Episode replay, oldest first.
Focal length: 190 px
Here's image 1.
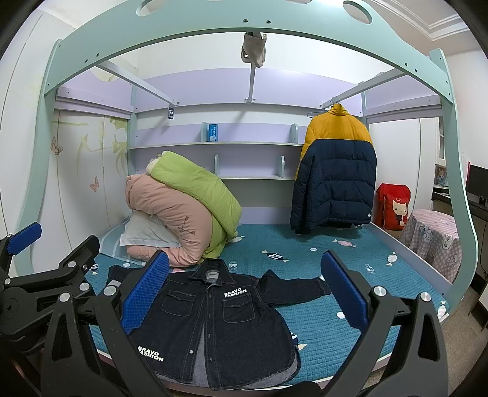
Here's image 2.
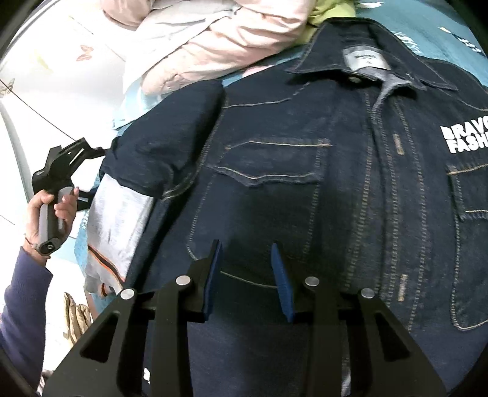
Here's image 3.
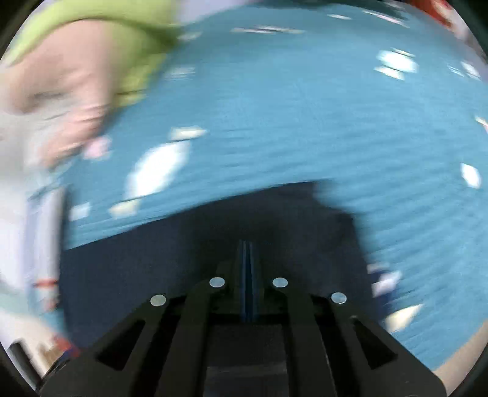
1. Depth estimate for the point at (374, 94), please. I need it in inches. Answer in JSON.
{"answer_in": 7.3}
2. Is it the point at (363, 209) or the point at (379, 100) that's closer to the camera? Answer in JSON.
{"answer": "point at (363, 209)"}
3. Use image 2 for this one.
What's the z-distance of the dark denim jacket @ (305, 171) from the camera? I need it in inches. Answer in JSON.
{"answer_in": 6.2}
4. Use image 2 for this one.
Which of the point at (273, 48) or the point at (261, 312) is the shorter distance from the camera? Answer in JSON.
{"answer": "point at (261, 312)"}
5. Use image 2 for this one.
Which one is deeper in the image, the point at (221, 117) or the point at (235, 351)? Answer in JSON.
{"answer": "point at (221, 117)"}
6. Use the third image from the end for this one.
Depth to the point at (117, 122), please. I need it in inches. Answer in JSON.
{"answer_in": 43.2}
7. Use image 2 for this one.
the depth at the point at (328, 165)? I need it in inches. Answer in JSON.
{"answer_in": 5.9}
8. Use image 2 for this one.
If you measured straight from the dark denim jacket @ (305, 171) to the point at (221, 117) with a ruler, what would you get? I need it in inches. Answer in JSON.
{"answer_in": 6.0}
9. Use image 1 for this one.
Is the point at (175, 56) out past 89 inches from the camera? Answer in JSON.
{"answer": false}
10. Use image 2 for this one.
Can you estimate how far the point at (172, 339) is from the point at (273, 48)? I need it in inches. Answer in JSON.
{"answer_in": 13.8}
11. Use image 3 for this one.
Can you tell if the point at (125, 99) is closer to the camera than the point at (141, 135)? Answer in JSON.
{"answer": false}
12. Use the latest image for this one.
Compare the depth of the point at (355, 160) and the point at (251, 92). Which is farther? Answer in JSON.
{"answer": "point at (251, 92)"}
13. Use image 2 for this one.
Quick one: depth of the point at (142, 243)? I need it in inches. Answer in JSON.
{"answer_in": 6.7}
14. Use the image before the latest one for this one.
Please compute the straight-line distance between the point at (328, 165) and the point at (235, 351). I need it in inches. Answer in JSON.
{"answer_in": 6.9}
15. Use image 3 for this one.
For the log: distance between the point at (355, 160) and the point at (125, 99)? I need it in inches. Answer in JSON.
{"answer_in": 19.3}
